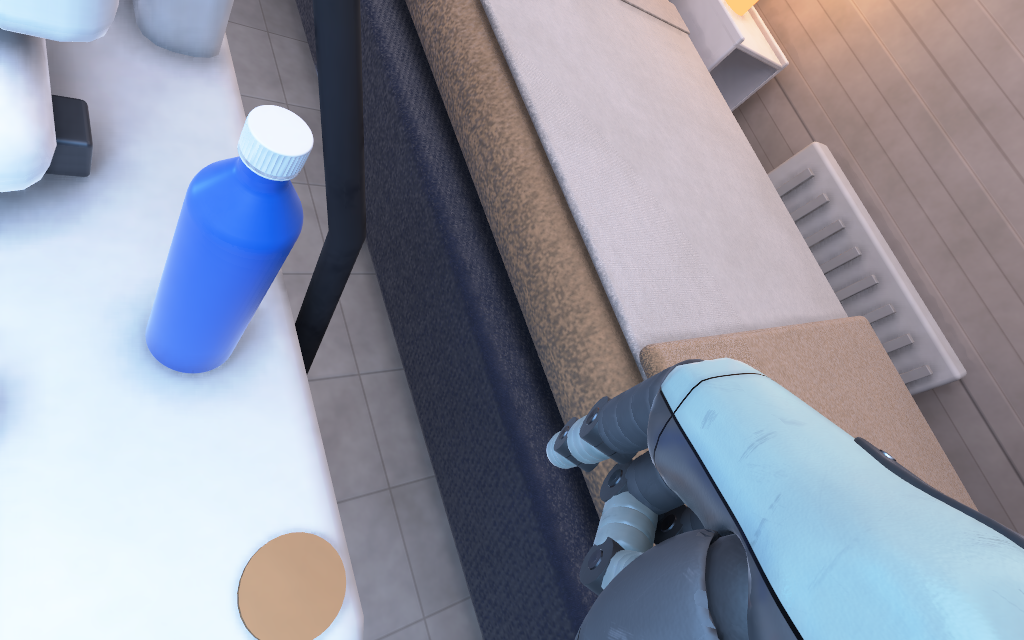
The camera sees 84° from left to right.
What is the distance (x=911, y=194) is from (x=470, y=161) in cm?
192.2

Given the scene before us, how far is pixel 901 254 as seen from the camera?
235.3 cm

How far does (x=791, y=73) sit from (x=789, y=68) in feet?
0.09

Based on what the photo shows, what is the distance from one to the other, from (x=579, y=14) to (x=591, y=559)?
1.95 metres

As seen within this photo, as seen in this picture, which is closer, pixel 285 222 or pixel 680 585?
pixel 680 585

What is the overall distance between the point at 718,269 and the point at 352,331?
1.06 m

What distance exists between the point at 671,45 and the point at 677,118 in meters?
0.50

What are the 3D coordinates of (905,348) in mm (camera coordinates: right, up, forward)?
(1525, -110, 2206)

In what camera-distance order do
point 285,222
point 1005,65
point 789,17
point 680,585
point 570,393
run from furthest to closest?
point 789,17 → point 1005,65 → point 570,393 → point 285,222 → point 680,585

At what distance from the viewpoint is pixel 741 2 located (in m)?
2.46

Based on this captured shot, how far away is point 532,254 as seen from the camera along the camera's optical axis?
1.33m

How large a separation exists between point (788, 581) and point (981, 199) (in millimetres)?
2750

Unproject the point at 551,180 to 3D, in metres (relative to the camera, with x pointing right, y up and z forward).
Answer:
(0.094, 0.332, 1.356)

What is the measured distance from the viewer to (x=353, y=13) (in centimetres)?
44.1

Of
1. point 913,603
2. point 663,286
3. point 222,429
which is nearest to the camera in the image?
point 913,603

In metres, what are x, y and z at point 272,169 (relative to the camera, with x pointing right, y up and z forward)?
(-0.126, 0.079, 0.299)

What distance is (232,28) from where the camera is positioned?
193.8 cm

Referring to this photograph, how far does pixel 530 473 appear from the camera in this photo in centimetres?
126.4

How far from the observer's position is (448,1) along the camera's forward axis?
1.54 m

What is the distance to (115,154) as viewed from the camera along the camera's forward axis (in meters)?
0.51

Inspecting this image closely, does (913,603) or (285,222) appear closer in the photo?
(913,603)

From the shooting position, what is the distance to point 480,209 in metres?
1.56
